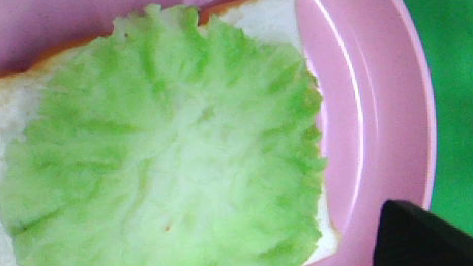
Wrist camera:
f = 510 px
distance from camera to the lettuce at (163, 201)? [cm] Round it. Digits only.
17
